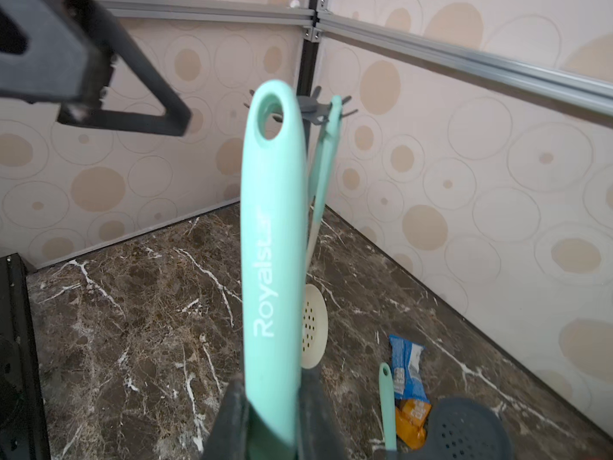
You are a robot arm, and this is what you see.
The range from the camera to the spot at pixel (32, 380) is 39.2 centimeters.
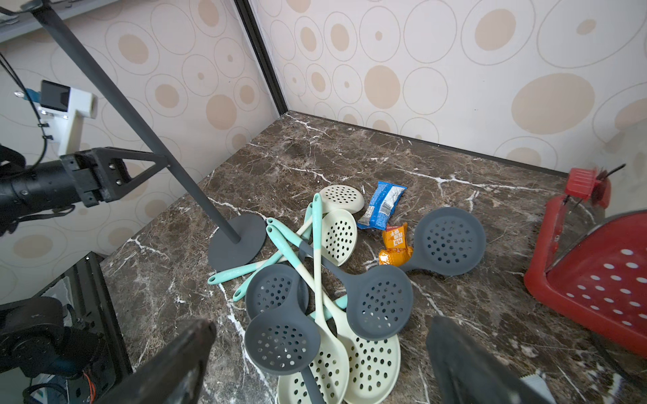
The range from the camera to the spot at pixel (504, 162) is 46.6 centimeters.
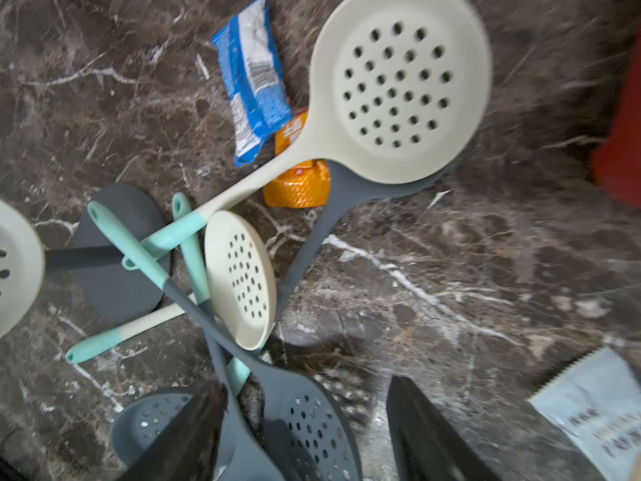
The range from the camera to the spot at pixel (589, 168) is 17.4 centimeters.
